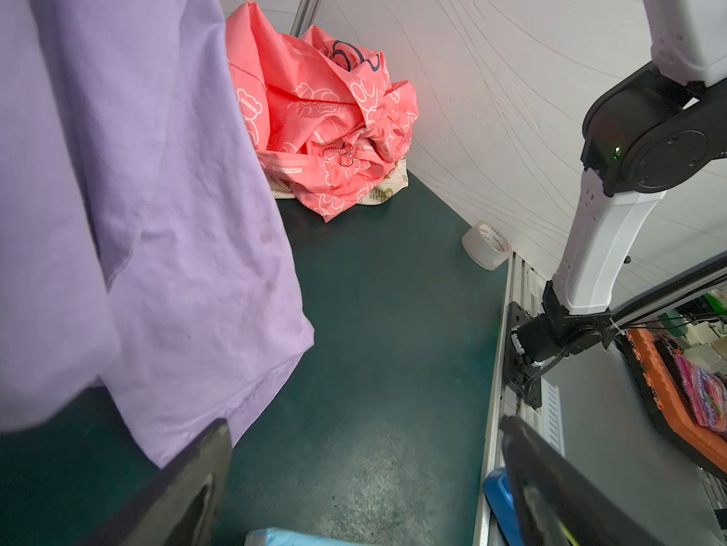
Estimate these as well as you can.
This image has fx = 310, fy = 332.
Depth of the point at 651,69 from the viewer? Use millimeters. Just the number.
283
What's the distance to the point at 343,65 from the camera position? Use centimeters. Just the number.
47.9
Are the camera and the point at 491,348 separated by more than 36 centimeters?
Yes
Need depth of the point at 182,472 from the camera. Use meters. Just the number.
0.072
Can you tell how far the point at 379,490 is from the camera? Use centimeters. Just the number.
29.6
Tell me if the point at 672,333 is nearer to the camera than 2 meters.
Yes
